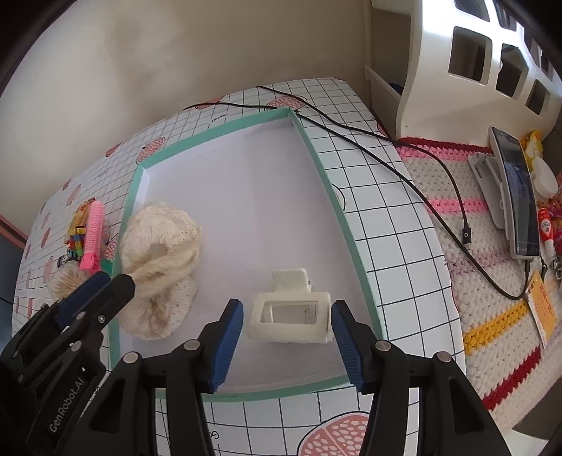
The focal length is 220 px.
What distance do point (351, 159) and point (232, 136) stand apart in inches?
6.18

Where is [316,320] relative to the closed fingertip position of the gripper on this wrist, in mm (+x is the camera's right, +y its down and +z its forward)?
(19, 9, 1)

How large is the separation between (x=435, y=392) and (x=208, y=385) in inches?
3.16

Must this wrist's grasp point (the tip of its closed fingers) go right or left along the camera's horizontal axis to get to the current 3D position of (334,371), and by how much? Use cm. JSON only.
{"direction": "right", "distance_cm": 3.5}

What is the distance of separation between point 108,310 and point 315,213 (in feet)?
0.584

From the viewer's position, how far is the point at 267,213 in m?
0.200

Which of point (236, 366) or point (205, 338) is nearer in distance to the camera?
point (205, 338)

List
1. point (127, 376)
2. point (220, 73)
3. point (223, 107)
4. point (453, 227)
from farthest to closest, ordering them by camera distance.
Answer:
point (220, 73) > point (223, 107) > point (453, 227) > point (127, 376)

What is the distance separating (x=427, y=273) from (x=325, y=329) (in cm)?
10.5

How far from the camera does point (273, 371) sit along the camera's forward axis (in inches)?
5.61

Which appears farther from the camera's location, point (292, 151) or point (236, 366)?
point (292, 151)

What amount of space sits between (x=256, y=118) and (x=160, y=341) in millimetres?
276

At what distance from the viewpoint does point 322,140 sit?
0.783ft

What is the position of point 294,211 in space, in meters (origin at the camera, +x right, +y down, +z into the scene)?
(0.009, -0.033, 0.196)

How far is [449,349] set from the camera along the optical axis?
4.85 inches

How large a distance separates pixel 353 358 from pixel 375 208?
150 mm

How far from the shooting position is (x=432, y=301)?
14.4 centimetres

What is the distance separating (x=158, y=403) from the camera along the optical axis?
138mm

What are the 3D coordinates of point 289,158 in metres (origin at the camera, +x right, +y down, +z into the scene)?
(0.005, -0.100, 0.227)

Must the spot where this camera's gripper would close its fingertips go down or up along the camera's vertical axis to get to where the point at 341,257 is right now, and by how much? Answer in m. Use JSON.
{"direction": "up", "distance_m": 0.028}

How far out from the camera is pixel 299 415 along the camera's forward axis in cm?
12.6

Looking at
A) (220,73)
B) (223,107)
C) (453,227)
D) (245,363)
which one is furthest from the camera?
(220,73)

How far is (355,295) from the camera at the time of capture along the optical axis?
0.505ft

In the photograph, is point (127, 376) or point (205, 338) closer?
point (127, 376)

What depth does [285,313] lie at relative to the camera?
13.8 centimetres

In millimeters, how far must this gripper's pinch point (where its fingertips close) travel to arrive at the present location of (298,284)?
18

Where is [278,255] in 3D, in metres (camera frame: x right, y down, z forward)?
(-0.006, 0.006, 0.181)
